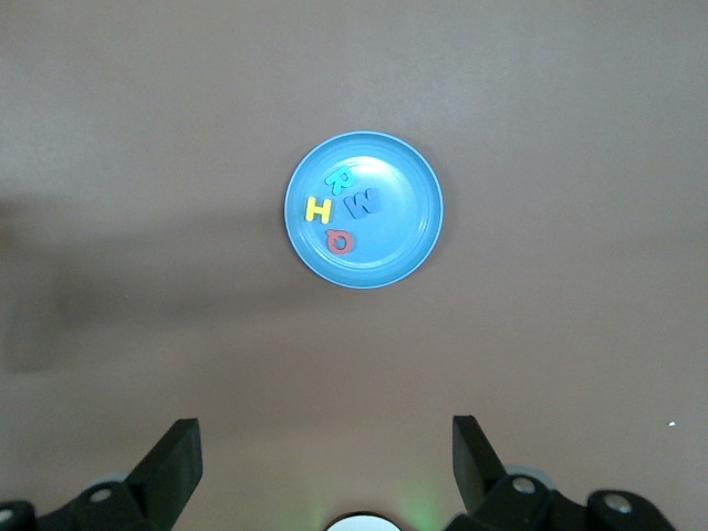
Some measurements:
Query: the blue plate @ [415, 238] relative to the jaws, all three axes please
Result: Right 91 millimetres, then up 51 millimetres, then forward 398 millimetres.
